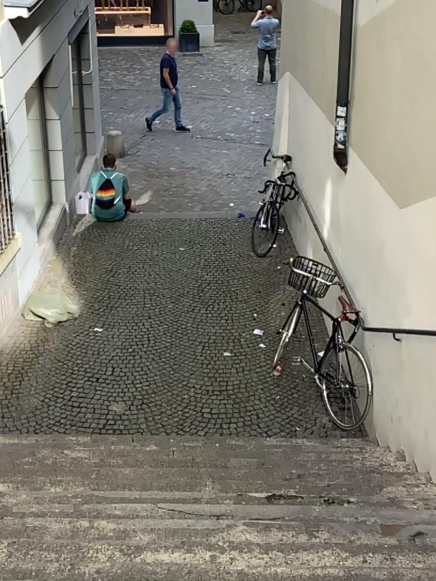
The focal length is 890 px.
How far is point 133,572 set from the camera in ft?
10.6

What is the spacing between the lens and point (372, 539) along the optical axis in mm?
3768

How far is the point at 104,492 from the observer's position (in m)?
4.69

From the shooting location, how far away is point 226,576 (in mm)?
3177

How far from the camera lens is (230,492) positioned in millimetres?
4701

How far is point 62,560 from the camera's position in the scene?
3412 millimetres

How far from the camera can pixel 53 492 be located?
467 cm

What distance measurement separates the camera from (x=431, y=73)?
183 inches
